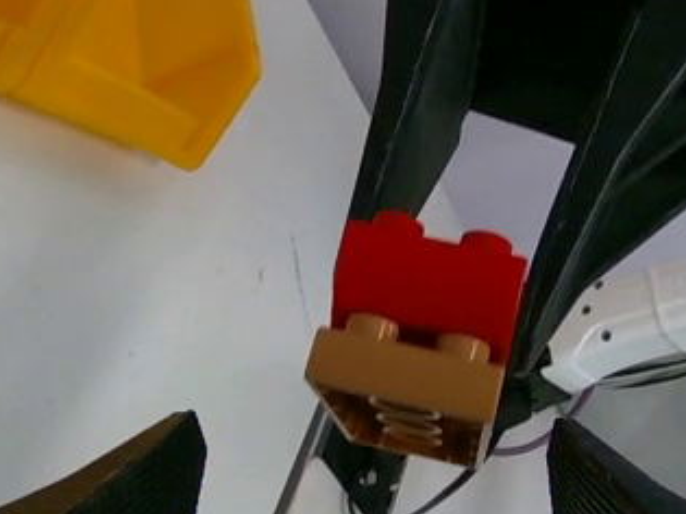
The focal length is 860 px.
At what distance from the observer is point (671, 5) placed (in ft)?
0.497

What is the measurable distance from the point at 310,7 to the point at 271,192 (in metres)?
0.216

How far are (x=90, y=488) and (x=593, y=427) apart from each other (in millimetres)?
1059

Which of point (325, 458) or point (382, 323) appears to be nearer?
point (382, 323)

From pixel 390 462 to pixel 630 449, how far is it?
59.4 centimetres

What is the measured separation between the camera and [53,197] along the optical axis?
1.413ft

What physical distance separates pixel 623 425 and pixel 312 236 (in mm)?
627

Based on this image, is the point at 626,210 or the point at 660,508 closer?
the point at 660,508

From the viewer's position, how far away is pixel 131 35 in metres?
0.517

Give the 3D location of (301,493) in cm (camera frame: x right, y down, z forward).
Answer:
(-2.6, 14.8, 52.5)

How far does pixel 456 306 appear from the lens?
0.460ft

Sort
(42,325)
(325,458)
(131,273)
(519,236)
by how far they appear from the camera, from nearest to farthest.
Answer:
(42,325)
(131,273)
(325,458)
(519,236)

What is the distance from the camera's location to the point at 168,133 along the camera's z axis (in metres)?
0.463

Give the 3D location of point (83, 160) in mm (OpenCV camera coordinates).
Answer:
(-133, -49, 456)

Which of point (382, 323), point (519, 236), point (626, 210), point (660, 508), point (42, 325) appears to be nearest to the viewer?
point (660, 508)

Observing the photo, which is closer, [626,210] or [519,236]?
[626,210]

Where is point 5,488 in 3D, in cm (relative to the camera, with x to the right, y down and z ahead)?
(-14.1, 9.7, 35.9)

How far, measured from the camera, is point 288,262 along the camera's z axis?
599mm

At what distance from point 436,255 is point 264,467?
0.393 m

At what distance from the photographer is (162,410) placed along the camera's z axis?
452mm

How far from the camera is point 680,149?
192 millimetres

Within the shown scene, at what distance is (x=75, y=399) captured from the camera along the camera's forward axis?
0.405 meters

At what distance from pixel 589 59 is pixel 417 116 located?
51mm
